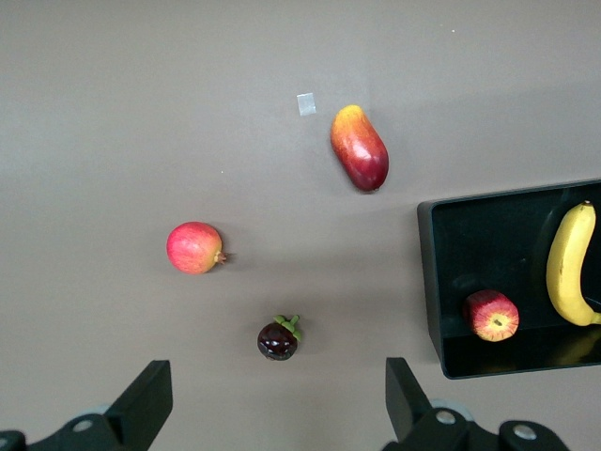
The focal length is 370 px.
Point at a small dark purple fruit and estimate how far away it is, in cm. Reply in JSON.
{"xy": [278, 338], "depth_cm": 53.6}
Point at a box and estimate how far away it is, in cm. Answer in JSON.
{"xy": [483, 241], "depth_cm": 54.9}
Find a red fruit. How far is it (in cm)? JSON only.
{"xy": [192, 243], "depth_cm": 51.1}
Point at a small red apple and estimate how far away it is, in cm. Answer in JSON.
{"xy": [491, 315], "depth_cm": 50.3}
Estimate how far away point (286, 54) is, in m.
0.521
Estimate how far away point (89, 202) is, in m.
0.572
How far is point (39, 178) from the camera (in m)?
0.571
